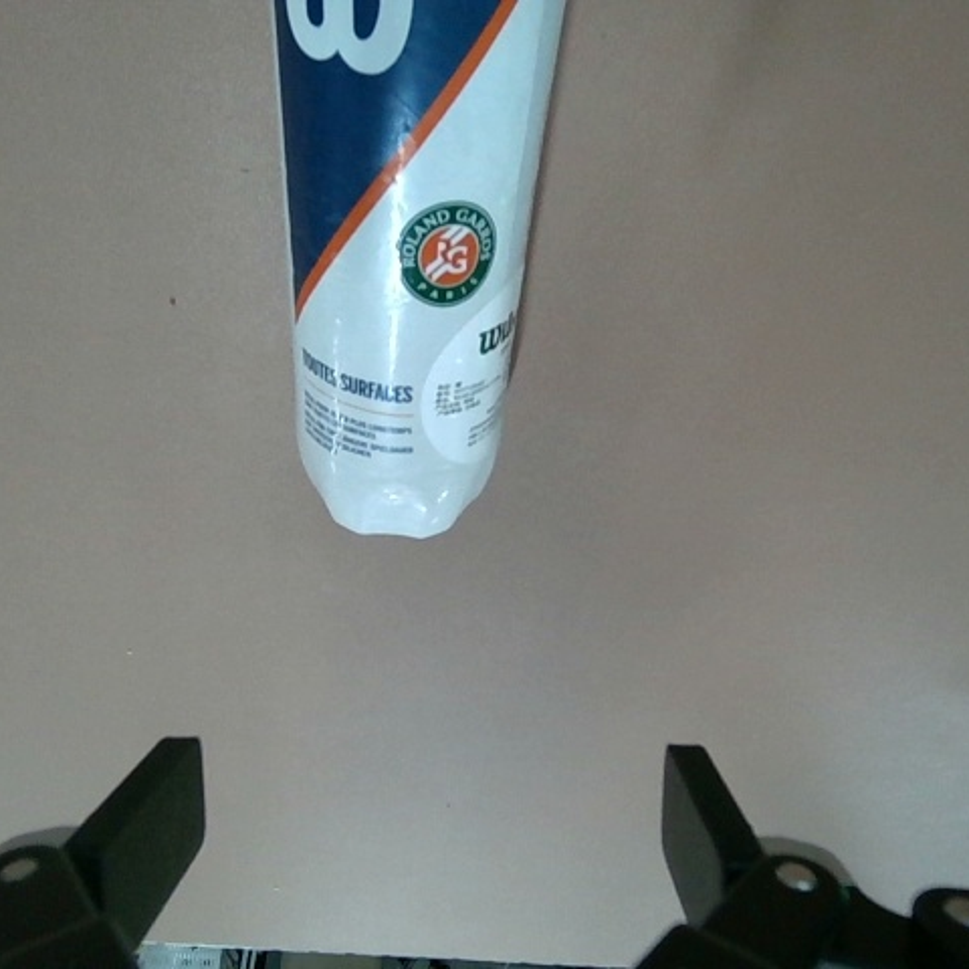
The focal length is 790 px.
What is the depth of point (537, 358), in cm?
31.8
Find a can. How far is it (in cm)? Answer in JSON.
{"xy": [412, 101], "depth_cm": 18.2}
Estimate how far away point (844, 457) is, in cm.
35.6
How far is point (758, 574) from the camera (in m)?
0.412
